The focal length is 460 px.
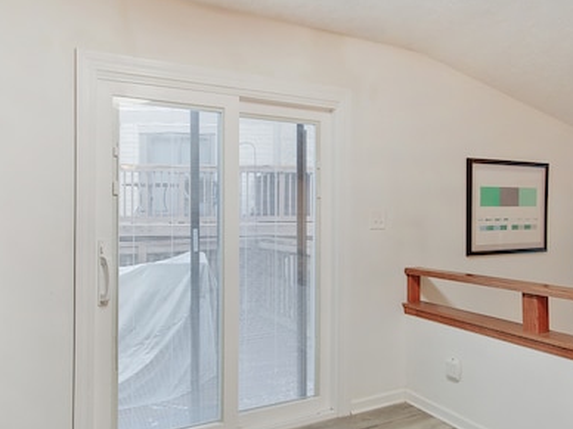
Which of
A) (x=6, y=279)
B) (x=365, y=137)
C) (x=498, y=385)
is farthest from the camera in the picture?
(x=365, y=137)

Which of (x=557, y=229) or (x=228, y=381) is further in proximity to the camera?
(x=557, y=229)

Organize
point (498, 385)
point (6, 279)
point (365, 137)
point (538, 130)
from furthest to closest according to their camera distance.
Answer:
point (538, 130), point (365, 137), point (498, 385), point (6, 279)

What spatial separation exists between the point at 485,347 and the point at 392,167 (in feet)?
3.78

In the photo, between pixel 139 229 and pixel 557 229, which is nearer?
pixel 139 229

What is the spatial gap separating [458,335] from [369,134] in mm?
1264

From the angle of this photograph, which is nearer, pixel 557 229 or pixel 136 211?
pixel 136 211

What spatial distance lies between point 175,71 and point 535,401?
234 cm

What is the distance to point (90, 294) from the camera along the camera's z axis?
6.87 ft

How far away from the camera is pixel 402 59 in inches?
113

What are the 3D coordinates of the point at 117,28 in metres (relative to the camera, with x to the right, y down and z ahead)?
(-0.78, -0.86, 2.16)

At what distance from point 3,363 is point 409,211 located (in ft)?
7.44

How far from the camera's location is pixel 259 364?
2574mm

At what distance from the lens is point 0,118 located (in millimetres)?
1953

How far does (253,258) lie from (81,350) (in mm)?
947

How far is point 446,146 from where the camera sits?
3.04 m

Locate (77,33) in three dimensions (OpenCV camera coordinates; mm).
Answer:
(-928, -808, 2089)

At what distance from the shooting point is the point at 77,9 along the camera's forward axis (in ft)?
6.84

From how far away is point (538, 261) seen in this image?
11.2ft

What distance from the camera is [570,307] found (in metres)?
3.58

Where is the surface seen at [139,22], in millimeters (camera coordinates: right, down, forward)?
(-690, -904, 2202)

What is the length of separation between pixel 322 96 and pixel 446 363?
1.69 m

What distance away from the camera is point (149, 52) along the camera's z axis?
7.28 ft
